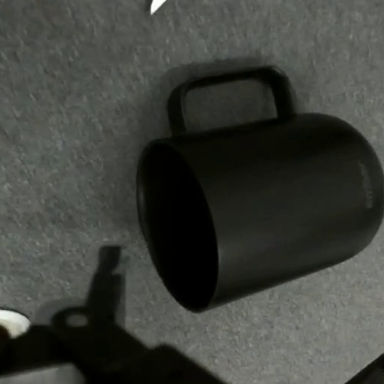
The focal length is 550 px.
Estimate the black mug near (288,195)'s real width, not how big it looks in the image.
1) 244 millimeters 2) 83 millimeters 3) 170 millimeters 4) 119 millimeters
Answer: 4
